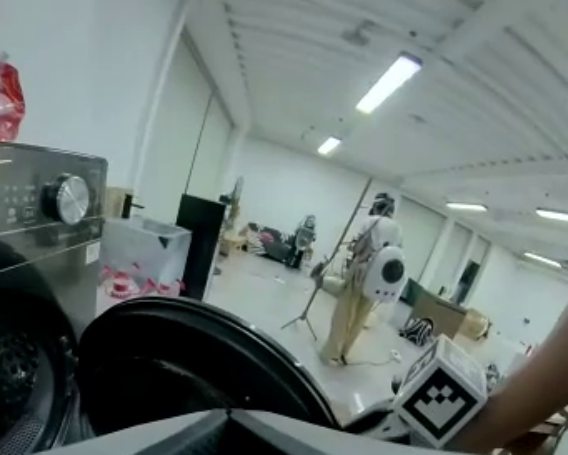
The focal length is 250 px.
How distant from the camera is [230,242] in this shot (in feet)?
14.879

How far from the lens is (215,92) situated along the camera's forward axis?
347.7cm

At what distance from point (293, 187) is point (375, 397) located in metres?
4.442

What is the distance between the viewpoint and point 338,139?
14.070 ft

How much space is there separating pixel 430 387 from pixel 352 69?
10.371 feet

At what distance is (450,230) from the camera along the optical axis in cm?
586.6

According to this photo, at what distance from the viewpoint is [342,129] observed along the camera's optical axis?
4.330 m

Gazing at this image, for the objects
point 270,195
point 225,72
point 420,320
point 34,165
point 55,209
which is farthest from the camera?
point 270,195

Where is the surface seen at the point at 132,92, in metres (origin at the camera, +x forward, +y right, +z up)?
(1.416, -0.917, 0.935)

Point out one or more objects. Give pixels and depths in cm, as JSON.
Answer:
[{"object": "chrome dial", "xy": [74, 199], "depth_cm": 26.3}]

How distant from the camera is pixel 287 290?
3.587 meters

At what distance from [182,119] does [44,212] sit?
278.7 cm

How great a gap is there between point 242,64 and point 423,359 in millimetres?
3799

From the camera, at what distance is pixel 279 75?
10.776 feet

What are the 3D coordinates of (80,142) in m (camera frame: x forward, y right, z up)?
(1.058, -1.014, 0.509)

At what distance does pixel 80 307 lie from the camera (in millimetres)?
315

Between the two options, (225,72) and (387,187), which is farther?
(387,187)

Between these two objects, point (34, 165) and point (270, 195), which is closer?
point (34, 165)
